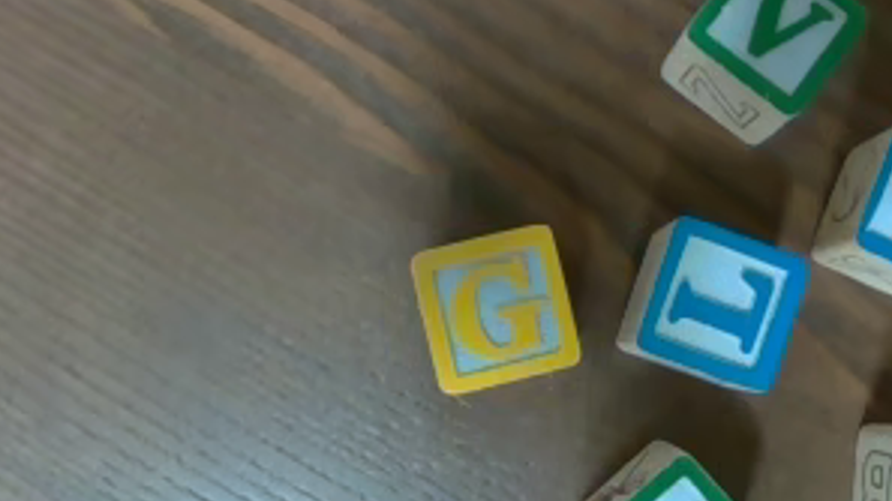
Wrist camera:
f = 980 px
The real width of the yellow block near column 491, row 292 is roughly 30 millimeters.
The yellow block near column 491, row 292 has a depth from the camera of 201 millimeters.
